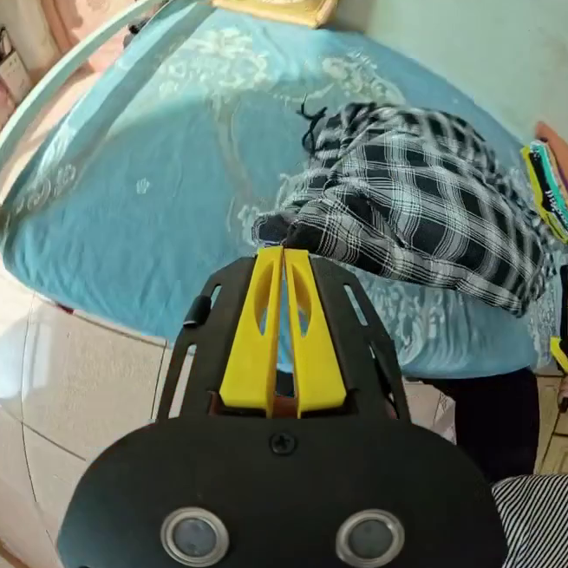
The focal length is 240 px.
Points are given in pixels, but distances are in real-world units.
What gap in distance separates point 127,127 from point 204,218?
33.3 centimetres

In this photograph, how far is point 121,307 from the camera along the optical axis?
0.397 metres

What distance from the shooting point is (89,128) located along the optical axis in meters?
0.415

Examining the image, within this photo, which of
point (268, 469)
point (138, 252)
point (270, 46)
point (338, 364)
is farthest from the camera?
point (270, 46)

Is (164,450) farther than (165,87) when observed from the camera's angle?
No

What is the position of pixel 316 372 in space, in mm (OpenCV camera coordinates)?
(10, 27, 72)

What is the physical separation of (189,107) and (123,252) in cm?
39.6

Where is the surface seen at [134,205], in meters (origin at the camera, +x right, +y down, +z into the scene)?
(-0.302, -0.153, 0.420)

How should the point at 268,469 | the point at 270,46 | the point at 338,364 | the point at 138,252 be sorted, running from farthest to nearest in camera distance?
the point at 270,46 → the point at 138,252 → the point at 338,364 → the point at 268,469

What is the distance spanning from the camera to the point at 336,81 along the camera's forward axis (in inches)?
22.81

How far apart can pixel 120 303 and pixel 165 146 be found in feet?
1.157

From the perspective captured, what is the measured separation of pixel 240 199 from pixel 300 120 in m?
0.282

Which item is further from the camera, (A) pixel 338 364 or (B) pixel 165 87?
(B) pixel 165 87

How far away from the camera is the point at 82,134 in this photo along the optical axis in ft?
1.344

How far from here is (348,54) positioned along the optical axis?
2.000ft

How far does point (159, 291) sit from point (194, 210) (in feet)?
0.560

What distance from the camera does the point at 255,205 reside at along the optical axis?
47.3 cm

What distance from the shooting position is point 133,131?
0.440 meters

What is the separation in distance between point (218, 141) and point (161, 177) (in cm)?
15.2

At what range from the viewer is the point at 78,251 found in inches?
14.98

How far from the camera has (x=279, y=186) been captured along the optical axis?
1.614 feet

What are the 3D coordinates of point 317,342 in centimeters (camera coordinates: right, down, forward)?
(1.1, 1.9, 8.0)

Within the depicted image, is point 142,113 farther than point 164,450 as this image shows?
Yes
